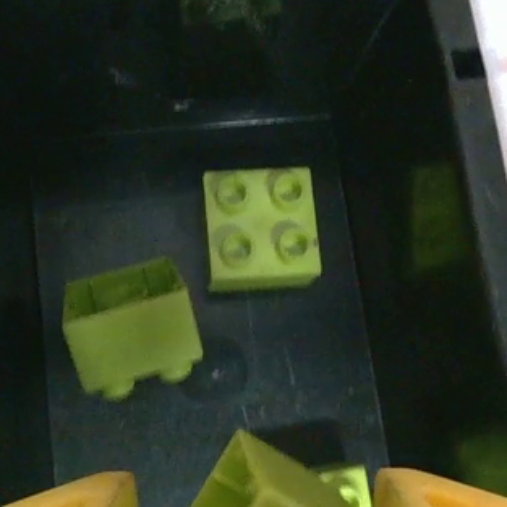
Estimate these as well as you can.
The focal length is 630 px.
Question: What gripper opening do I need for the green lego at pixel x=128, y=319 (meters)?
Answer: ~0.031 meters

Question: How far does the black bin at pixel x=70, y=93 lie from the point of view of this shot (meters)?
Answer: ~0.170 meters

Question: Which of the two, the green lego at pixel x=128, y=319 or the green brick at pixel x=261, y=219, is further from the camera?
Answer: The green brick

